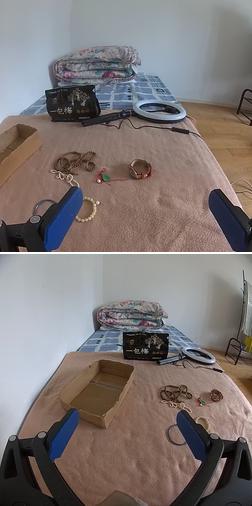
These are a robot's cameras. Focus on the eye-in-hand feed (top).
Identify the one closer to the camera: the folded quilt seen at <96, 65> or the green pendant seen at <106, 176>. the green pendant
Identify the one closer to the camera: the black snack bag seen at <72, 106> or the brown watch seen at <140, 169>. the brown watch
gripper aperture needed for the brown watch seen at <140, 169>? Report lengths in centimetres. ~5.9 cm
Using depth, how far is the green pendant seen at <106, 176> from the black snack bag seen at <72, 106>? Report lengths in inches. ~14.3 in
